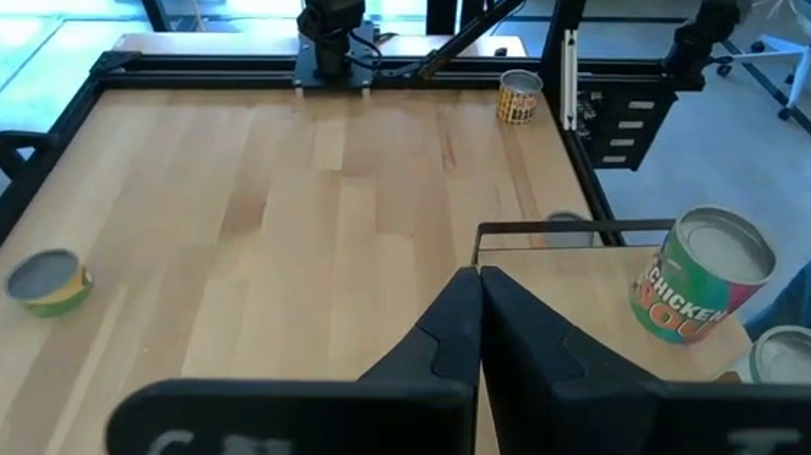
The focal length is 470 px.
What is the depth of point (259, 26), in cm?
260.5
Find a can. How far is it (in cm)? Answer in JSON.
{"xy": [710, 267], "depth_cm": 28.8}
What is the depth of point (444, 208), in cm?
61.3
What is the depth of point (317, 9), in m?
0.668
